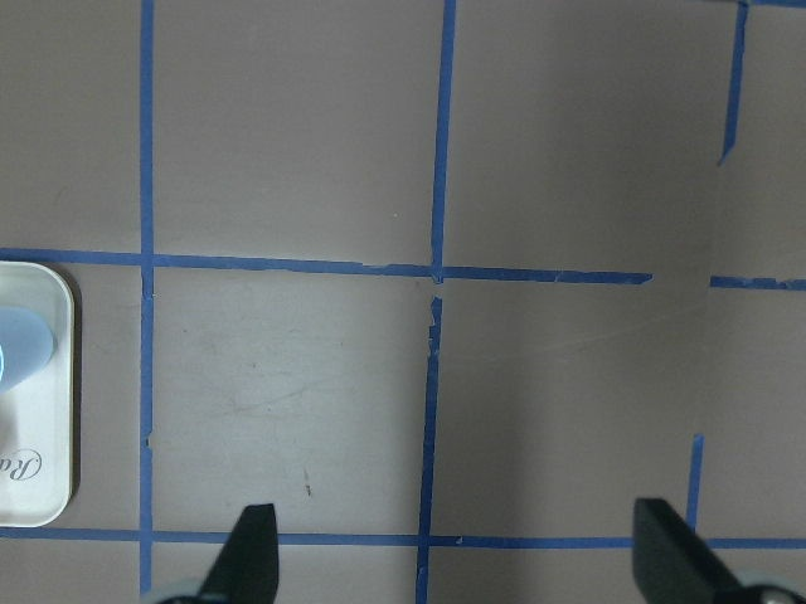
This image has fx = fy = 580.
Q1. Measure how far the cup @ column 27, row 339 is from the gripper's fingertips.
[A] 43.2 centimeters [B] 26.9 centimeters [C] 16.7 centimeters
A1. [A]

